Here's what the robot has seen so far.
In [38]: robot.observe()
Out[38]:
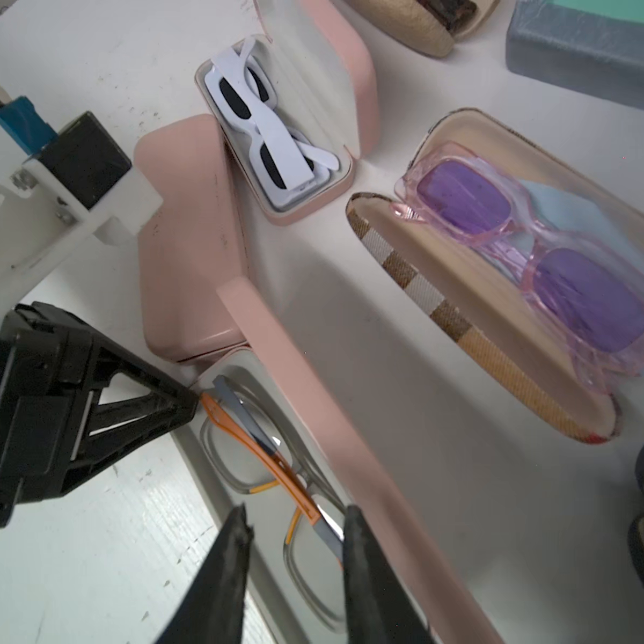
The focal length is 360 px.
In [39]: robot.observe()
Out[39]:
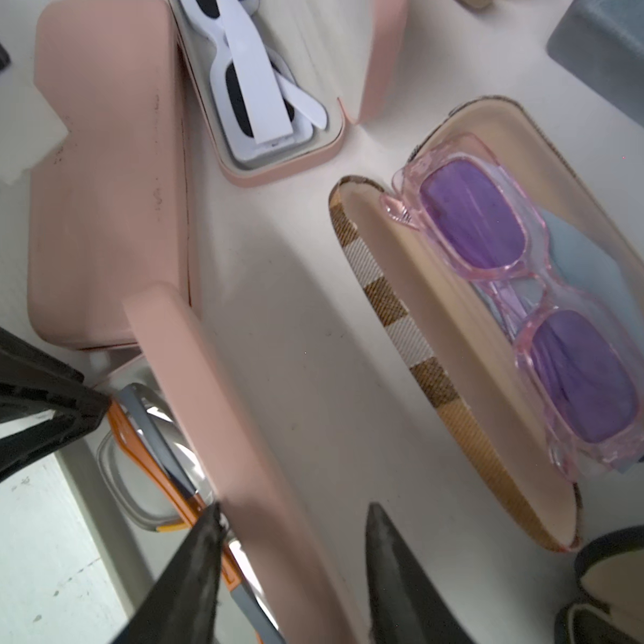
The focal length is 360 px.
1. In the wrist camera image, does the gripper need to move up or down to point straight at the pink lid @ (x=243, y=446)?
Up.
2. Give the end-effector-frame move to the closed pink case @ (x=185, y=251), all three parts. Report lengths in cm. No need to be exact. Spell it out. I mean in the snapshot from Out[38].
Left: seven centimetres, up: two centimetres, forward: sixteen centimetres.
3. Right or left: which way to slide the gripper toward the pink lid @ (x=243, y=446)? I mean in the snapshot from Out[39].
Left.
